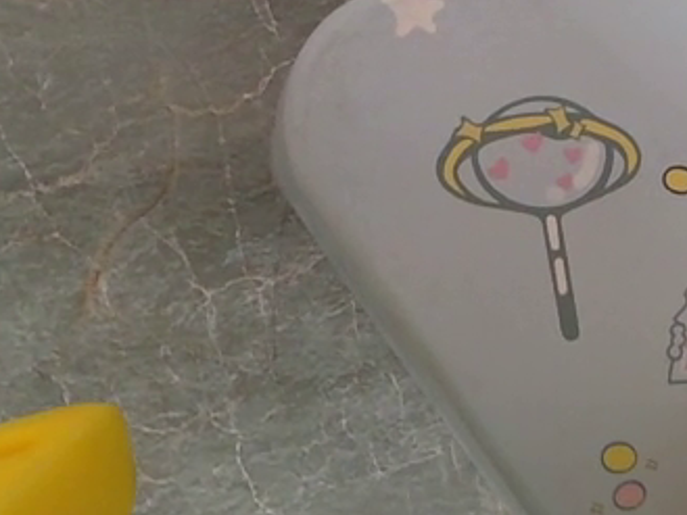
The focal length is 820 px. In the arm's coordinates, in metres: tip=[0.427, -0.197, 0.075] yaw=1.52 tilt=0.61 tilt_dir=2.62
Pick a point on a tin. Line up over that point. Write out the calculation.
Tin: at (662, 161)
Where the gripper would land: (453, 445)
Offset right in the picture: about 0.020 m
Offset up in the picture: about 0.032 m
Picture right, in the arm's axes = (cos(yaw), sin(yaw)) = (cos(1.52), sin(1.52)) = (0.051, 0.999)
Picture up, in the arm's axes = (-sin(yaw), cos(yaw)) = (-0.999, 0.051)
Move = offset right * picture right + offset up * picture up = 0.020 * (0.051, 0.999) + 0.032 * (-0.999, 0.051) = (-0.031, 0.022) m
Goal = tip + move = (0.427, -0.197) + (-0.031, 0.022) = (0.396, -0.175) m
Length of the move = sqrt((-0.031)^2 + 0.022^2) = 0.038 m
Lined up before the move (within 0.02 m)? 0.038 >= 0.02, so no
